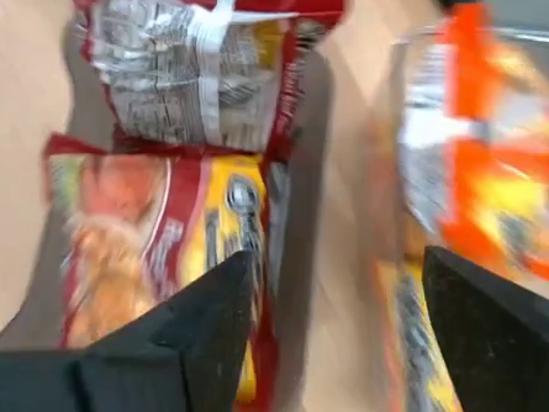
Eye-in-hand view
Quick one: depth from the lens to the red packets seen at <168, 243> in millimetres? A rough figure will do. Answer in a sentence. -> It's about 198 mm away.
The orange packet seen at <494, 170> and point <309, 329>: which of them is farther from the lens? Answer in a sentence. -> Point <309, 329> is further.
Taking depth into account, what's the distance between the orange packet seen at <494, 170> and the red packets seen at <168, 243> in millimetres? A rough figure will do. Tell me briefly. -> Roughly 154 mm in a straight line.
